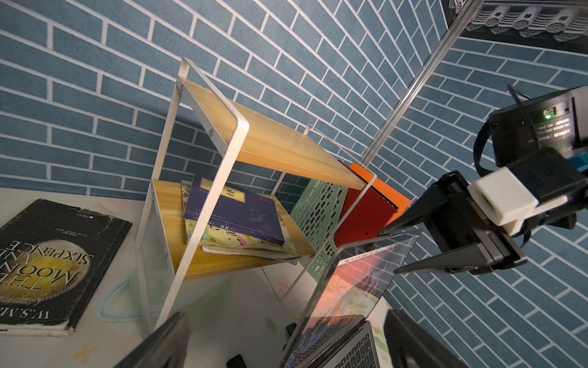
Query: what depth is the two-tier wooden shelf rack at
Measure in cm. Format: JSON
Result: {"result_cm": 17.3}
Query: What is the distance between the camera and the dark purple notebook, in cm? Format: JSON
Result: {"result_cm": 39.6}
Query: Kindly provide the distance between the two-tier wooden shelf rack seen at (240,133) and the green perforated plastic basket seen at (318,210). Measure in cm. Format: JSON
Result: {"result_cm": 47.9}
